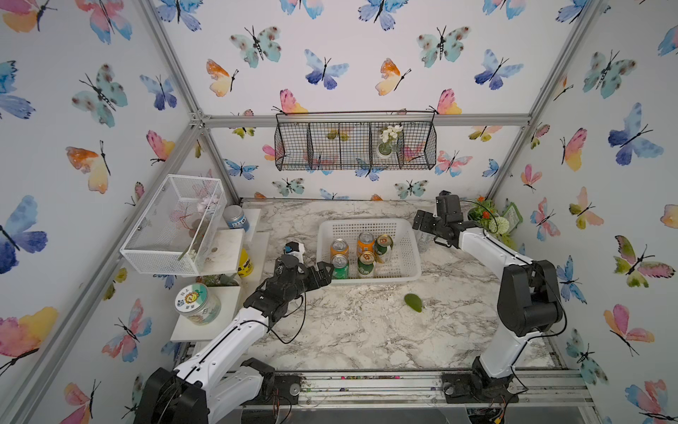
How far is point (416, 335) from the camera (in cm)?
85.3
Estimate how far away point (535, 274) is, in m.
0.53
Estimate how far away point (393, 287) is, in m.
0.96
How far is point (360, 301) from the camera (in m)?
0.93
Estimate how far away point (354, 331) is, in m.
0.86
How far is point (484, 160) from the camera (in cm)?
110.4
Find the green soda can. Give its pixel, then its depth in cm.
(340, 268), 88.0 cm
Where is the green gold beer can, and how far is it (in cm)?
(366, 259), 89.3 cm
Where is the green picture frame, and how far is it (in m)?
(514, 217), 1.091 m
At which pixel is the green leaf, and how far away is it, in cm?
(412, 300), 91.9 cm
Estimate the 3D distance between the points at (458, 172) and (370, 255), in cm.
56.8
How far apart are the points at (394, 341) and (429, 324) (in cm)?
13.1
